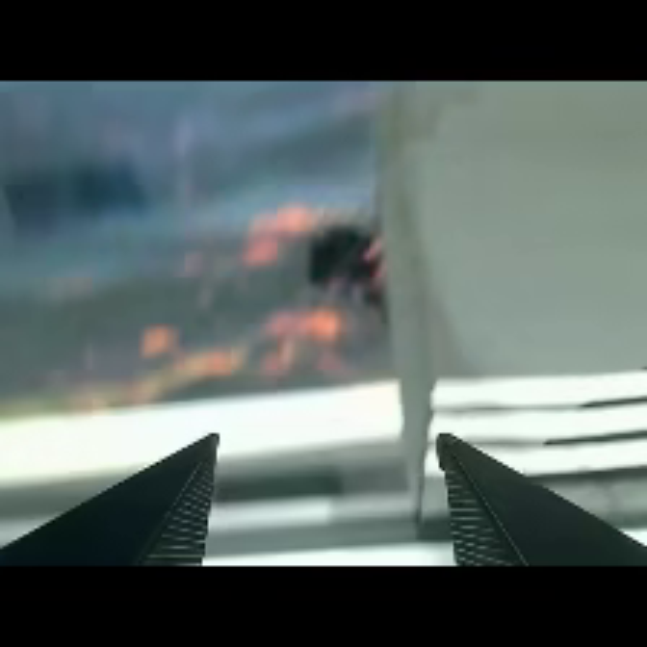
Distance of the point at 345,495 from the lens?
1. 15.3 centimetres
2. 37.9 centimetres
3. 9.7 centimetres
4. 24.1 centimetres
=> 2
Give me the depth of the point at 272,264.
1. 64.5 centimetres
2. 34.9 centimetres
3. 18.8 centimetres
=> 2
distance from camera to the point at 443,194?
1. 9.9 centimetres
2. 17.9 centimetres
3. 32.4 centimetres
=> 3
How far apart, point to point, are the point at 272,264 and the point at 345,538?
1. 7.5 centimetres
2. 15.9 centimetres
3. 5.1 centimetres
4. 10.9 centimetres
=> 2
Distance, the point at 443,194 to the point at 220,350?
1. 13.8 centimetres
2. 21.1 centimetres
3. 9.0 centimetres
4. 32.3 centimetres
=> 1
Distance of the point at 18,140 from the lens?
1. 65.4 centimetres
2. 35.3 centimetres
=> 2
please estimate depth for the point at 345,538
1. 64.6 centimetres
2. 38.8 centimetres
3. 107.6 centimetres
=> 2
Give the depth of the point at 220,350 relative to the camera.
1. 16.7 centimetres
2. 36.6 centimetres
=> 2
